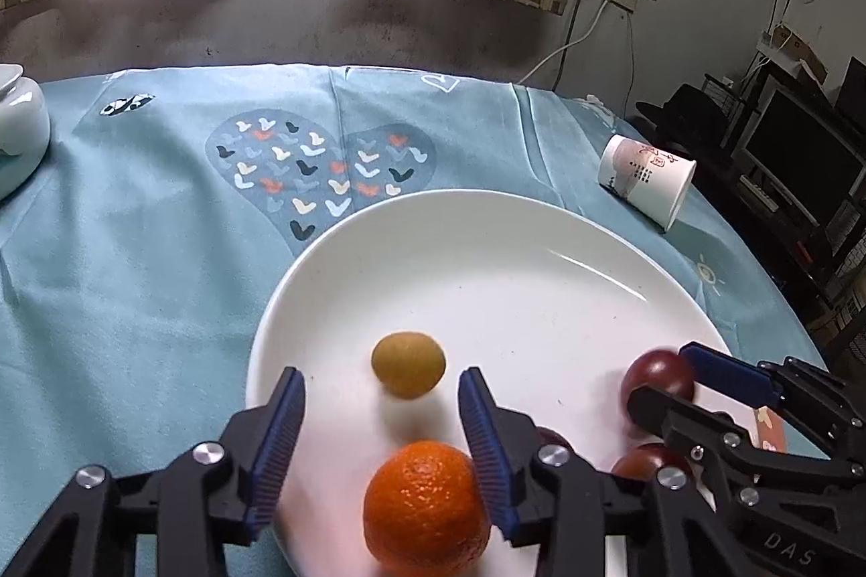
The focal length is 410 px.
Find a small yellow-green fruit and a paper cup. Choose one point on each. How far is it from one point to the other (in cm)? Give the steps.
Small yellow-green fruit: at (408, 363), depth ≈ 15.0 cm
Paper cup: at (645, 178), depth ≈ 29.7 cm
Difference across the image ≈ 24.8 cm
Depth difference = 29.7 - 15.0 = 14.7 cm
Total distance = sqrt(difference across the image^2 + depth difference^2) = sqrt(24.8^2 + 14.7^2) = 28.8 cm
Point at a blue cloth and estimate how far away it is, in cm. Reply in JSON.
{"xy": [113, 282], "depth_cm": 17.6}
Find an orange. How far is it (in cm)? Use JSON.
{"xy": [426, 511], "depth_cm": 9.5}
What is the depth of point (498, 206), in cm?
23.5
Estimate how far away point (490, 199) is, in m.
0.23
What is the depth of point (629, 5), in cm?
79.2
